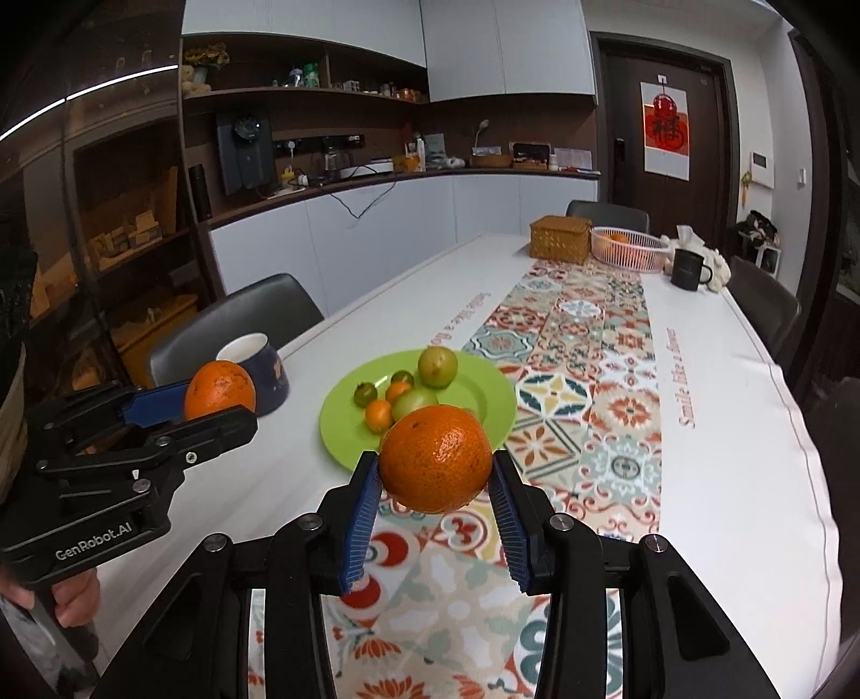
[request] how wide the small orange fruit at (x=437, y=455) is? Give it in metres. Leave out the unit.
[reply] 0.040
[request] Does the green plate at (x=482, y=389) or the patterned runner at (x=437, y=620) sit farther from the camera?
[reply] green plate
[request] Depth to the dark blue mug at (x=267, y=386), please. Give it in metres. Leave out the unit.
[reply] 0.384
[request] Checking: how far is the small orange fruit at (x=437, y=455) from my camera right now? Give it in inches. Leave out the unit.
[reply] 4.1
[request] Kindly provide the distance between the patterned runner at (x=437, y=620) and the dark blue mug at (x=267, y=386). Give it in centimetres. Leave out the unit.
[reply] 33.0
